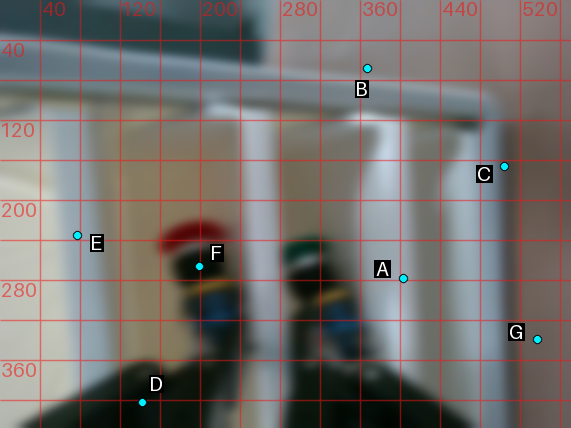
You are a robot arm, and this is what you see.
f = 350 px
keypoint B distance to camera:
13in
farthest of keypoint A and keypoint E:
keypoint A
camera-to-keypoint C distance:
8in
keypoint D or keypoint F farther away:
keypoint F
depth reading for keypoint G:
8in
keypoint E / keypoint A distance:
5in
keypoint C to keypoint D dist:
9in
